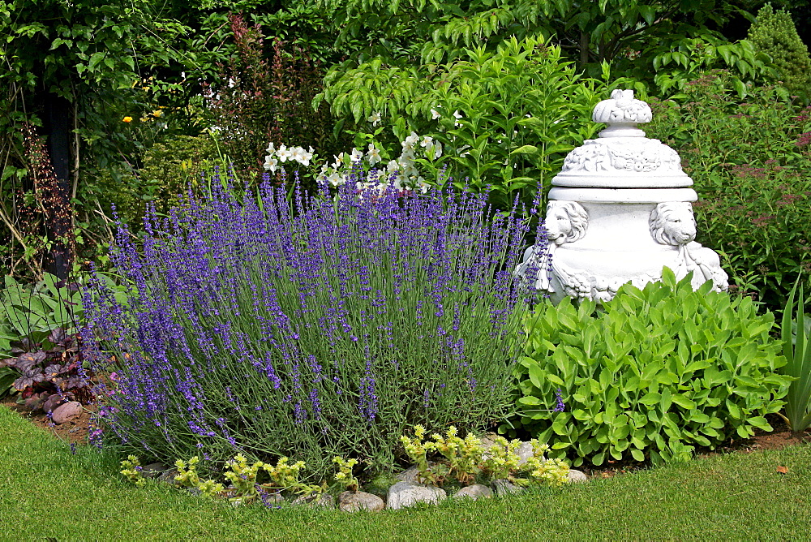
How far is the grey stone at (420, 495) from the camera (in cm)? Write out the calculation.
Edge pixels: (386, 499), (445, 491)
Real size ≈ 23.6 cm
Apparent size = √((445 − 386)² + (499 − 491)²) = 60 px
Focal length ≈ 800 px
Depth = focal length × real size ÷ apparent size = 800 × 23.6 ÷ 60 = 314.7 cm
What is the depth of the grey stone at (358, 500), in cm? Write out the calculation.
Edge pixels: (338, 501), (383, 501)
Real size ≈ 18.0 cm
Apparent size = 383 − 338 = 45 px
Depth = focal length × real size ÷ apparent size = 800 × 18.0 ÷ 45 = 320.0 cm
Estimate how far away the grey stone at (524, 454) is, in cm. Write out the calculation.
Edge pixels: (520, 442), (528, 460)
Real size ≈ 8.6 cm
Apparent size = √((528 − 520)² + (460 − 442)²) = 20 px
Depth = focal length × real size ÷ apparent size = 800 × 8.6 ÷ 20 = 344.0 cm
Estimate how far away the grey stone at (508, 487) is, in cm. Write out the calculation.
Edge pixels: (494, 491), (523, 487)
Real size ≈ 11.8 cm
Apparent size = √((523 − 494)² + (491 − 487)²) = 29 px
Depth = focal length × real size ÷ apparent size = 800 × 11.8 ÷ 29 = 325.5 cm
